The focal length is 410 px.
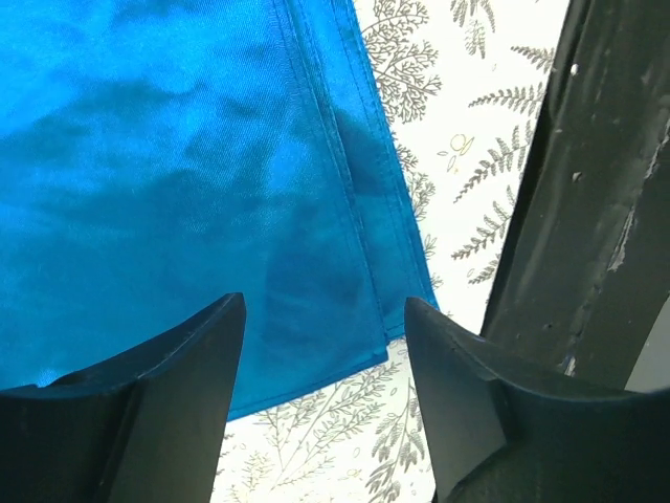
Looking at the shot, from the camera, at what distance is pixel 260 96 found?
0.155 m

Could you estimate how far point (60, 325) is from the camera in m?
0.172

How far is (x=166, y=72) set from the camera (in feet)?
0.476

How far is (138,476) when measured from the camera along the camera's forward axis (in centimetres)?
7.0

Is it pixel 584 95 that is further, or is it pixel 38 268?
pixel 584 95

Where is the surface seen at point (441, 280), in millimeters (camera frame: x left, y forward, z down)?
(-59, 210, 13)

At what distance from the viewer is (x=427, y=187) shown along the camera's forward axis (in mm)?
188

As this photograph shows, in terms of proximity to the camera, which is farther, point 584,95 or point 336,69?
point 584,95

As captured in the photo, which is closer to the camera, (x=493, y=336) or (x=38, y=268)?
(x=38, y=268)

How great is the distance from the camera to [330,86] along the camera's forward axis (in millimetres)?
159

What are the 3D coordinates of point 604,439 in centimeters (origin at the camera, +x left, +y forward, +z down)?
(-3.3, 4.8, 2.2)

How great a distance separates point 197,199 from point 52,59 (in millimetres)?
66

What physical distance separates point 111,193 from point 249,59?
73mm

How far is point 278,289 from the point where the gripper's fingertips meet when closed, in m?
0.044

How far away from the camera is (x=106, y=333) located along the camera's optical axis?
7.01 inches

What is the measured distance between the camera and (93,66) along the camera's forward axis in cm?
14.0

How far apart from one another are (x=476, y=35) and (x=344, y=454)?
8.95 inches

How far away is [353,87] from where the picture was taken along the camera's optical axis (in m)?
0.161

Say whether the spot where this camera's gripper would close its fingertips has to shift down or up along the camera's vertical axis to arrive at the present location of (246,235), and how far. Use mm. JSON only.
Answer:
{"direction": "up", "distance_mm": 27}

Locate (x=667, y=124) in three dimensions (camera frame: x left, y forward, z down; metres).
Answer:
(-0.171, 0.204, -0.066)

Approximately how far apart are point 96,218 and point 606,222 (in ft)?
0.819

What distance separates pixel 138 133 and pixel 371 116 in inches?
3.53

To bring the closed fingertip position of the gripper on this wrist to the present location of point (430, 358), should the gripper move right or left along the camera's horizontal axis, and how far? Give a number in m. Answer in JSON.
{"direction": "right", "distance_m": 0.030}

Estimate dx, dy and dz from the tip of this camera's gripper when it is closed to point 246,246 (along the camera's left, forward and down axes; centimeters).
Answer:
(3.3, 2.8, -2.2)

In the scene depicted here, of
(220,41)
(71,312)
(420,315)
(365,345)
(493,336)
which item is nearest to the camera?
(420,315)

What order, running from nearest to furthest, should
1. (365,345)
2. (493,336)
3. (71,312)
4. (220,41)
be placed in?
(220,41)
(71,312)
(365,345)
(493,336)

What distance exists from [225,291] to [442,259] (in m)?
0.106
